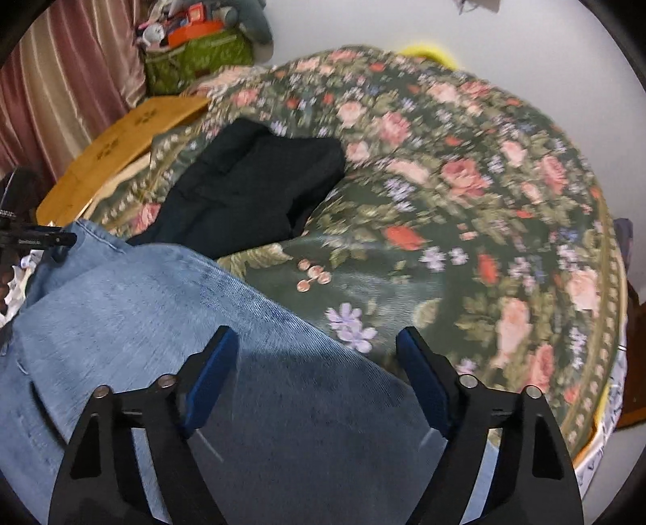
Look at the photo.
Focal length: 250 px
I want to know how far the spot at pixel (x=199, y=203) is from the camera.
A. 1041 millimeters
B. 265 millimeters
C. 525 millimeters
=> B
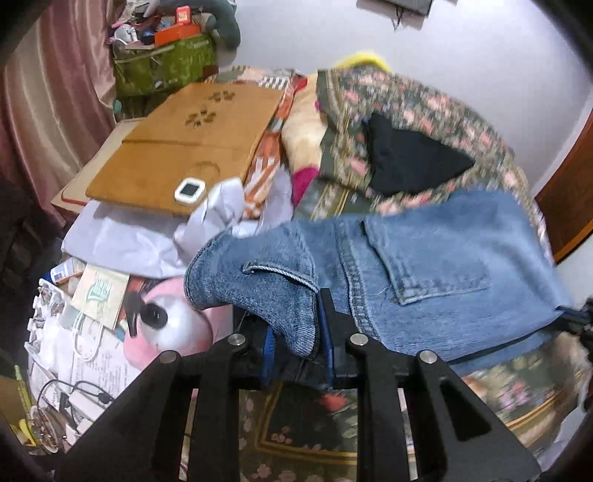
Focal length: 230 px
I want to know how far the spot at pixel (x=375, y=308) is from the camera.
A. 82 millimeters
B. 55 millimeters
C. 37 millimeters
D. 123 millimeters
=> D
